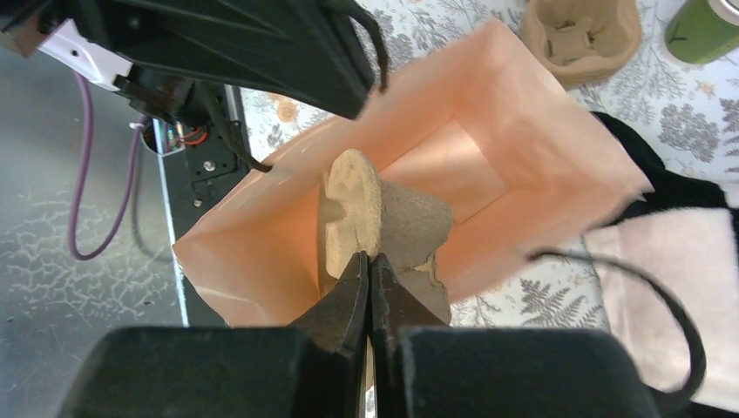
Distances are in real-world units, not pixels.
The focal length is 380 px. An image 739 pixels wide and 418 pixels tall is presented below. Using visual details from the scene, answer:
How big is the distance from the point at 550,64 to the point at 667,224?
191 millimetres

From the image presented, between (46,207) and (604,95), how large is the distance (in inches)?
31.03

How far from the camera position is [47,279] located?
548 millimetres

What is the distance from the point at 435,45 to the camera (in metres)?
0.484

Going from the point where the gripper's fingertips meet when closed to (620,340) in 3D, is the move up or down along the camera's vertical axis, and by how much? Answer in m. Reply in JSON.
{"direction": "down", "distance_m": 0.106}

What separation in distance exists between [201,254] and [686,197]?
0.374 meters

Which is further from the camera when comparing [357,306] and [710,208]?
[710,208]

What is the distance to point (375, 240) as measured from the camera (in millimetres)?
134

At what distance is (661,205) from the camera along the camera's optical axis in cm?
31.8

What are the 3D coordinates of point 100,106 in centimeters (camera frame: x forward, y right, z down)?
(56.3, -41.2, -16.1)

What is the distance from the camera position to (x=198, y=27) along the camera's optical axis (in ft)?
0.371

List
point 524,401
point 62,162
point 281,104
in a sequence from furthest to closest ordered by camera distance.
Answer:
1. point 62,162
2. point 281,104
3. point 524,401

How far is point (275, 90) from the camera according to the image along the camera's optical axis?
0.128 meters

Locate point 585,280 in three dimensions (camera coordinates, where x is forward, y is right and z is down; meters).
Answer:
(0.425, 0.241, 0.077)

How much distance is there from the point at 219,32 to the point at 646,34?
517 millimetres

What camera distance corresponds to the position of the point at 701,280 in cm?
28.5

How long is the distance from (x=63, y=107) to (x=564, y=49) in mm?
716

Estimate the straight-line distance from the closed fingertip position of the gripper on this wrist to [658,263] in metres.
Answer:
0.294

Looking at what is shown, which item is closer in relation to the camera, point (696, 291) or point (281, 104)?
point (696, 291)

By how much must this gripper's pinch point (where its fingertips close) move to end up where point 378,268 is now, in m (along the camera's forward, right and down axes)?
(-0.029, 0.003, -0.001)

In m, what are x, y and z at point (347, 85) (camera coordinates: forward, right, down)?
(0.121, -0.008, -0.041)

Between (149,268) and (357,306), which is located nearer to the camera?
(357,306)

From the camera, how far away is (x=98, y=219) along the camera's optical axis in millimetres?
544

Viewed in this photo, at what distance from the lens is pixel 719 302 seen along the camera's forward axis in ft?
0.902

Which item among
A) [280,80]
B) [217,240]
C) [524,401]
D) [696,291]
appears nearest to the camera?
[524,401]

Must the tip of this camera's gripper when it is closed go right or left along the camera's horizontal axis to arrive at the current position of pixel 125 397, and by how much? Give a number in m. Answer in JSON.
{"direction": "left", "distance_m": 0.019}

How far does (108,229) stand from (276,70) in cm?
55.0
